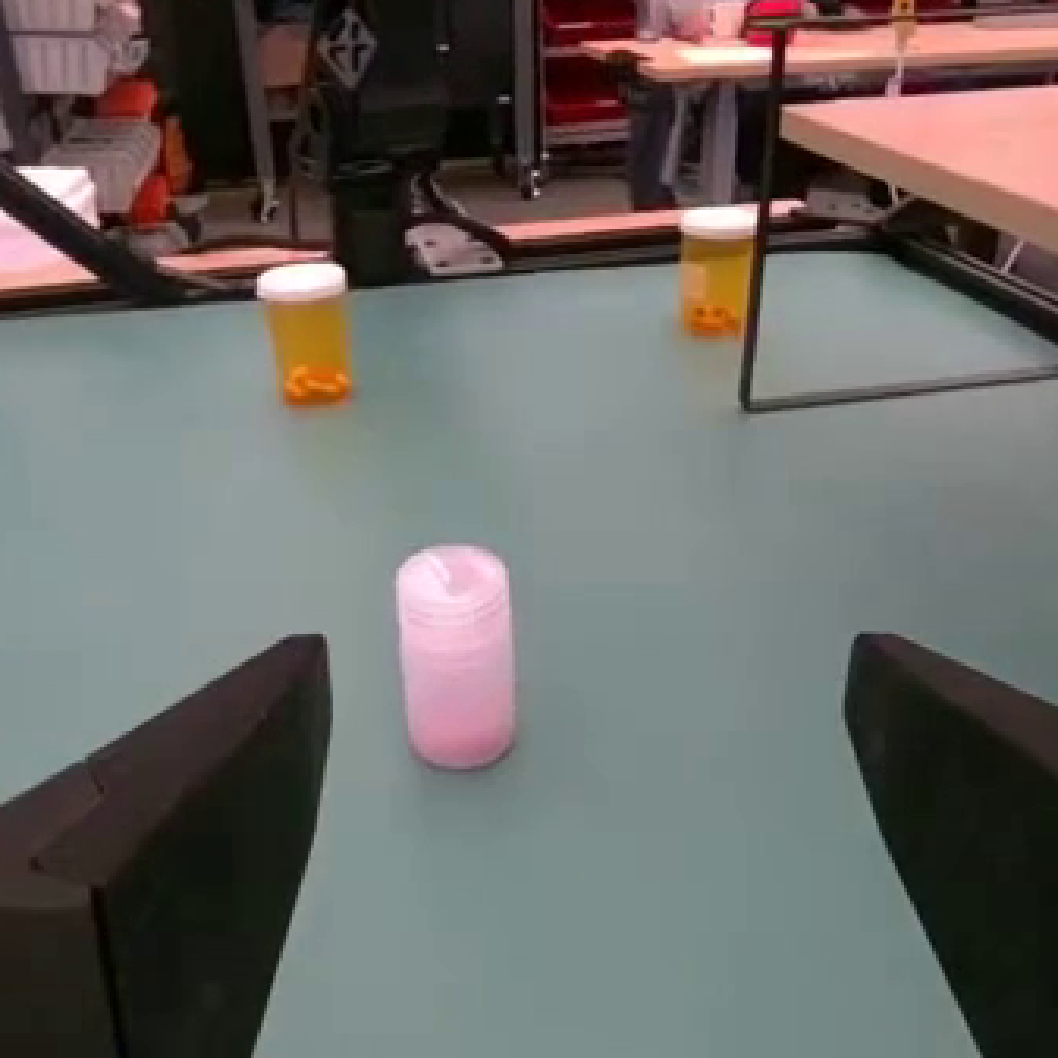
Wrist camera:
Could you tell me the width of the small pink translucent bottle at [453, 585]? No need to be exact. Around 0.03 m across.
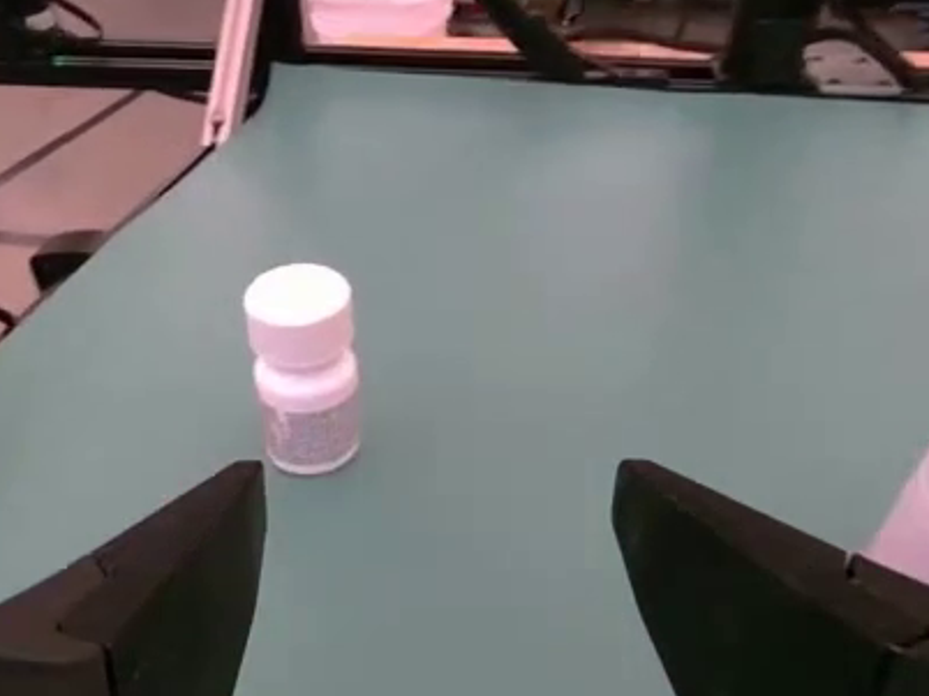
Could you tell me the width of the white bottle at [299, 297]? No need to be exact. Around 0.03 m across.
